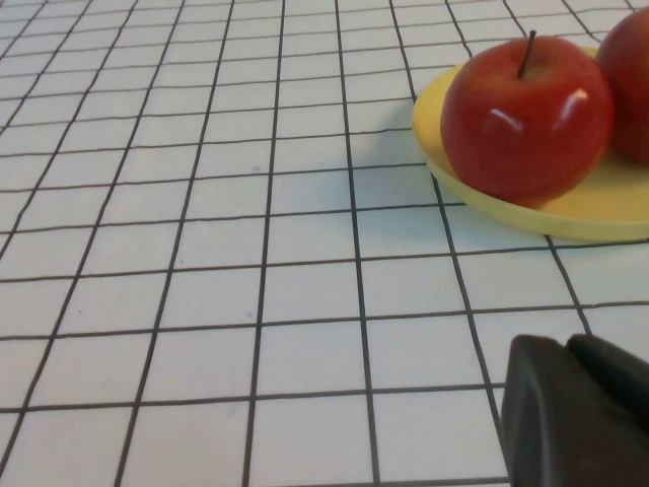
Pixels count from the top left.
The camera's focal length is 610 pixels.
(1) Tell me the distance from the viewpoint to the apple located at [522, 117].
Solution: 28.1 cm.
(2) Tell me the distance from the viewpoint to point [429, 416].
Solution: 24.4 cm.
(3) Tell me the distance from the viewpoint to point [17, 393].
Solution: 27.0 cm.
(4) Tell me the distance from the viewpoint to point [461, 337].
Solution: 27.1 cm.
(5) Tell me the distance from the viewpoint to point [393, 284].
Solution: 29.8 cm.
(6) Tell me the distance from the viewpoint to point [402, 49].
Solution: 48.4 cm.
